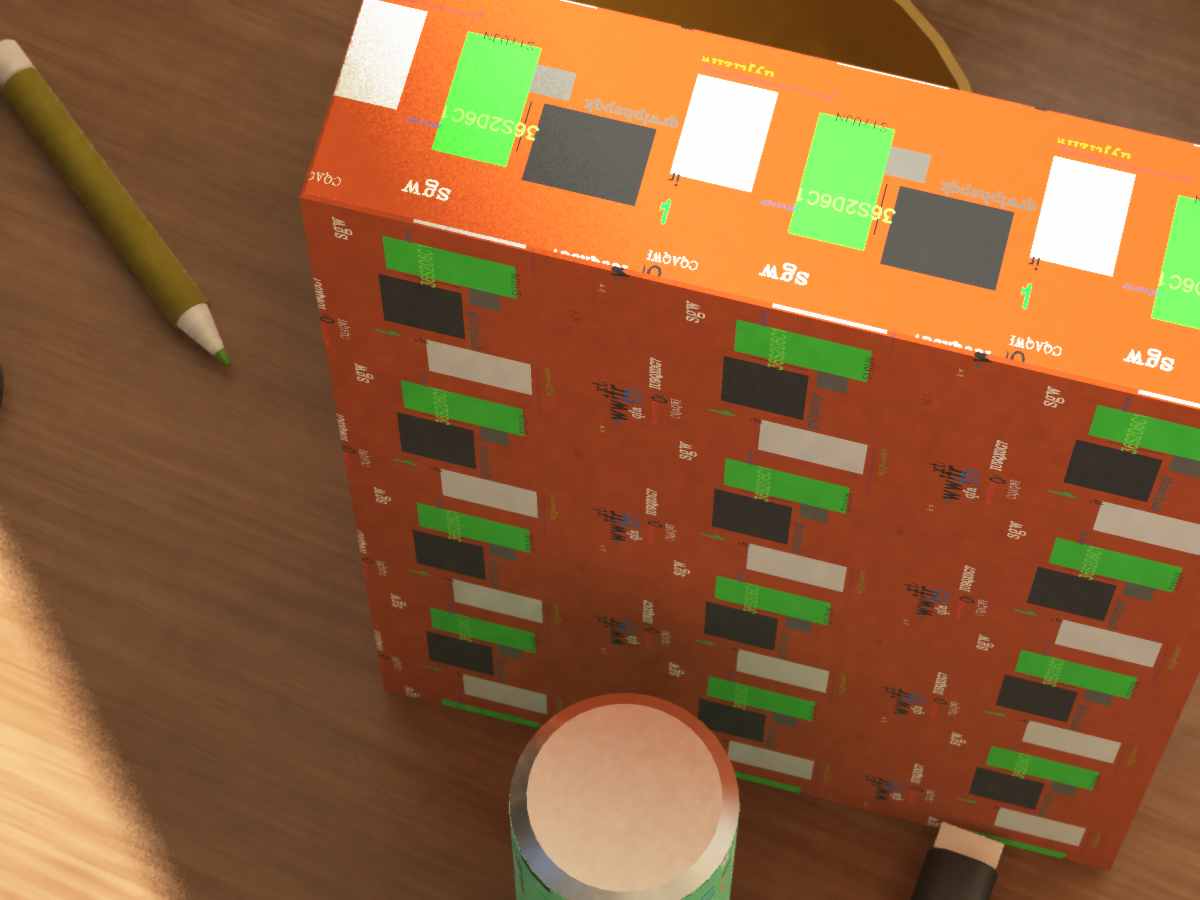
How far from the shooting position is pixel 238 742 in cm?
100.6

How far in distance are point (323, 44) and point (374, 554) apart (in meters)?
0.23

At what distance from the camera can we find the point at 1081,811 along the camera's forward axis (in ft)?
3.12

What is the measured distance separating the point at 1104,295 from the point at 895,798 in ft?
0.94

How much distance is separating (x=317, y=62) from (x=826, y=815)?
26.7cm

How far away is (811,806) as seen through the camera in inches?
39.32

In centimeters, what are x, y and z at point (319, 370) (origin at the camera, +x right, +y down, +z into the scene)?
(-7.8, -2.2, 104.7)

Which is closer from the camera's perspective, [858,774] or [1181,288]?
[1181,288]

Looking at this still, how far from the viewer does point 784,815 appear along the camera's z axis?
998 mm

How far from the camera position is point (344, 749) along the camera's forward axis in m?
1.00

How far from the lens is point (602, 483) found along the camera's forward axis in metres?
0.83

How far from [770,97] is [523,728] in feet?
1.01

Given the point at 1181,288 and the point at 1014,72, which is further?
the point at 1014,72

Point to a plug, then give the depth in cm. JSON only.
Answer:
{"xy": [958, 866], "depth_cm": 97.9}

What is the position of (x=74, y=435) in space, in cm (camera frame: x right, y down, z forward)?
(-14.6, -0.4, 103.9)

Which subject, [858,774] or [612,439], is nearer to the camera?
[612,439]

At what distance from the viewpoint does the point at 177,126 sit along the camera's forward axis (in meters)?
1.08

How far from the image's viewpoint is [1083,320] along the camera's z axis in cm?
72.1
